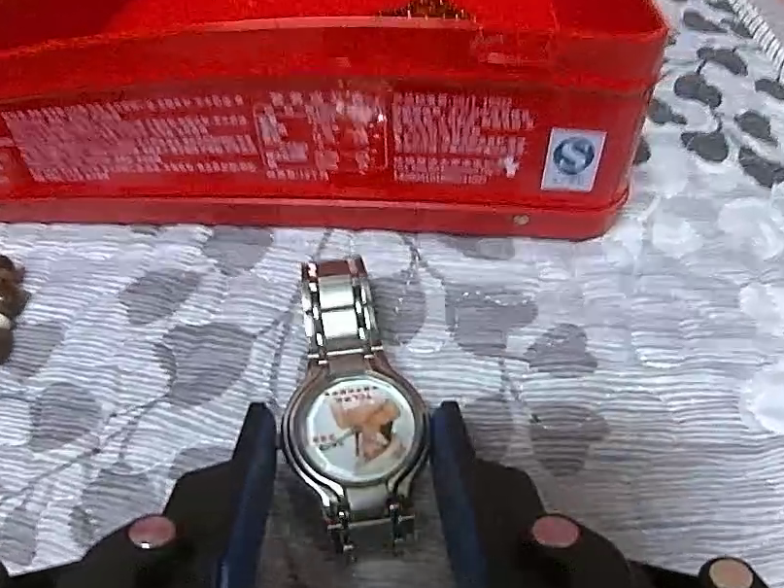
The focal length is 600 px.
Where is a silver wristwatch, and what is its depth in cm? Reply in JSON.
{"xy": [354, 435], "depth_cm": 11.6}
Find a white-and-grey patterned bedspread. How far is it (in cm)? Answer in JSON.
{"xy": [759, 374], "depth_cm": 13.5}
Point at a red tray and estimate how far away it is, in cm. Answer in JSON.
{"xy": [192, 53], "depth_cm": 13.5}
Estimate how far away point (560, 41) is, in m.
0.12
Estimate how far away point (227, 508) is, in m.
0.08
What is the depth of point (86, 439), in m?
0.14
